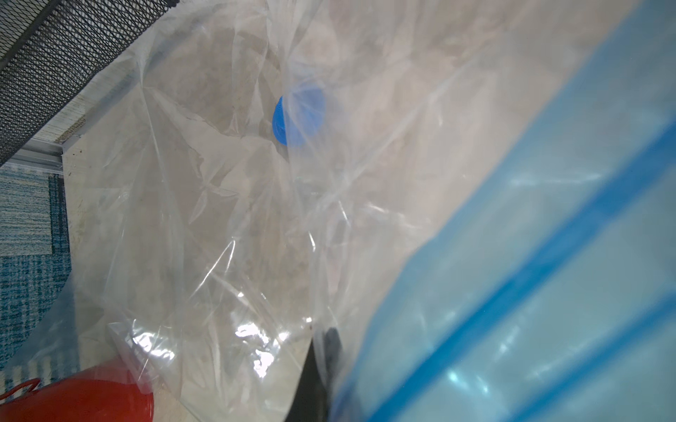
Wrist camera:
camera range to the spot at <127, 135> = 12.7 in
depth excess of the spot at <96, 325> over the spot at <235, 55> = 2.3 in
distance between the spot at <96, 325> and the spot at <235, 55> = 14.2 in
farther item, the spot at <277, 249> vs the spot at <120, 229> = the spot at <120, 229>
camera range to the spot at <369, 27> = 7.0 in
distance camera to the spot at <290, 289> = 8.0 in
